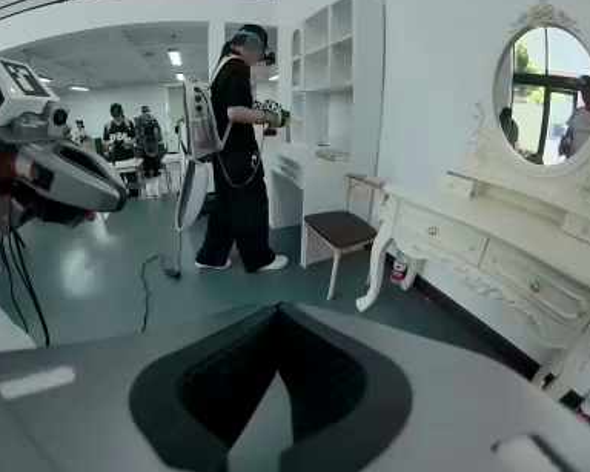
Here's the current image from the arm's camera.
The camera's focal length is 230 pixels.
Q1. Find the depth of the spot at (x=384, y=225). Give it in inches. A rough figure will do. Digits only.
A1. 43

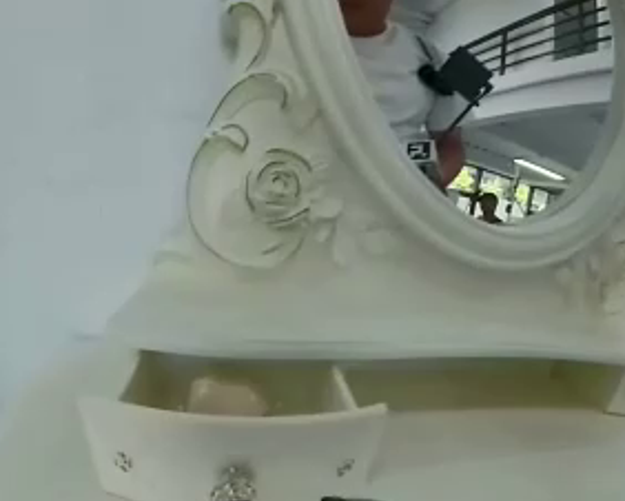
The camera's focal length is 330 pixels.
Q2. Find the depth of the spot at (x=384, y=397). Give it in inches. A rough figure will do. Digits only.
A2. 13

